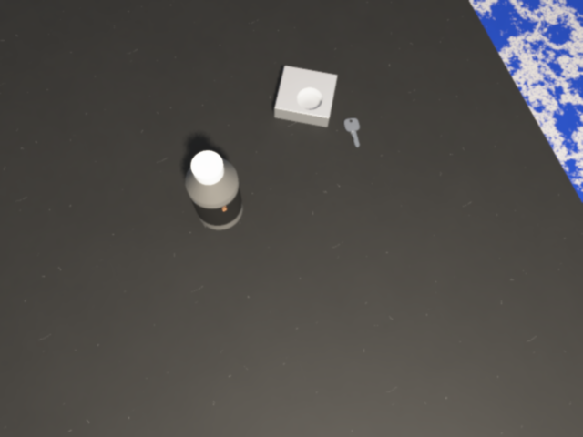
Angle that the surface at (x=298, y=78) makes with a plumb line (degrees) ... 90
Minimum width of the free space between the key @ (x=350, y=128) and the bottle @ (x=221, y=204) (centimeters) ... 16.0
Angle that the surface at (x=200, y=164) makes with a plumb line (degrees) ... 90
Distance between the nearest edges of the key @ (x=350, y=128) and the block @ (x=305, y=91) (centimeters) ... 2.0
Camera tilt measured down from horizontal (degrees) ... 70
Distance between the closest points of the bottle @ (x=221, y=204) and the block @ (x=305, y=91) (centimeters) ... 11.4
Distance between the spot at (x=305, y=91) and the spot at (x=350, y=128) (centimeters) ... 7.4
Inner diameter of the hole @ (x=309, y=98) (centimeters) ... 3.2
